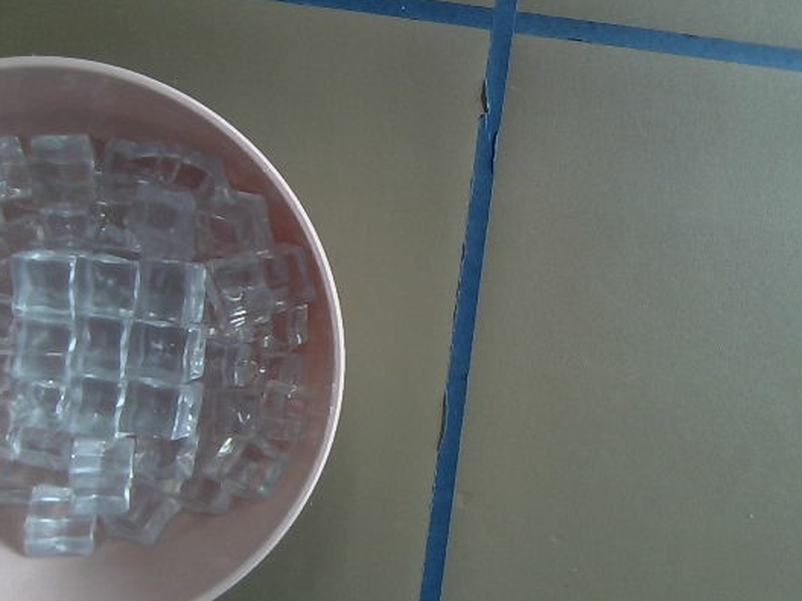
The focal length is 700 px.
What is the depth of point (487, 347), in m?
0.337
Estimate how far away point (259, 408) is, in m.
0.290
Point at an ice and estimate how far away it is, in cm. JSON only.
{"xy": [57, 531], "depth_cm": 28.2}
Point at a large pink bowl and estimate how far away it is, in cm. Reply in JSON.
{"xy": [125, 591], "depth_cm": 26.8}
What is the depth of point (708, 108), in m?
0.335
